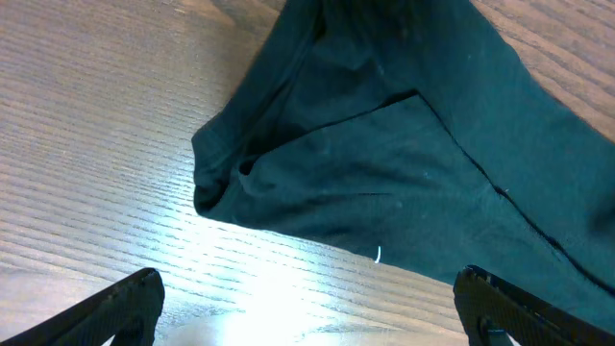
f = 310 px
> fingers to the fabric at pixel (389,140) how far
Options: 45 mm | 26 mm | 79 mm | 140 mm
140 mm
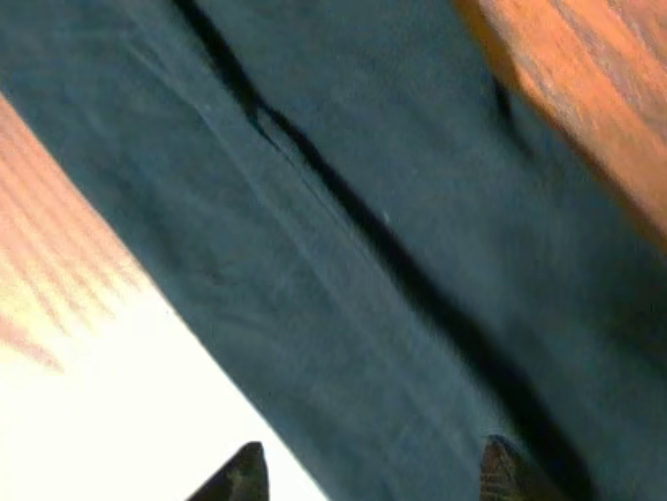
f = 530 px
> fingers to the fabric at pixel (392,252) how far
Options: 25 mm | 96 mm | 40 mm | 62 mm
96 mm
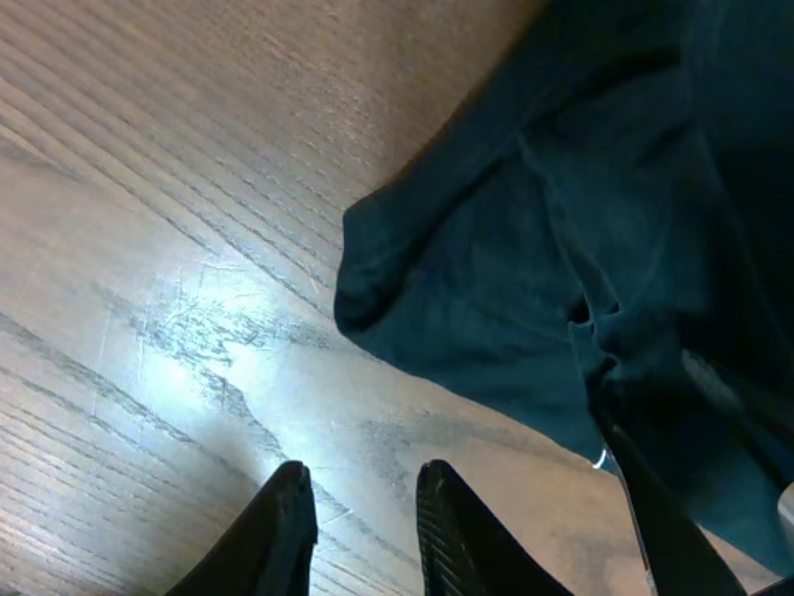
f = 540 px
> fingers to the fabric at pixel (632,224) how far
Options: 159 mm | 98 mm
159 mm
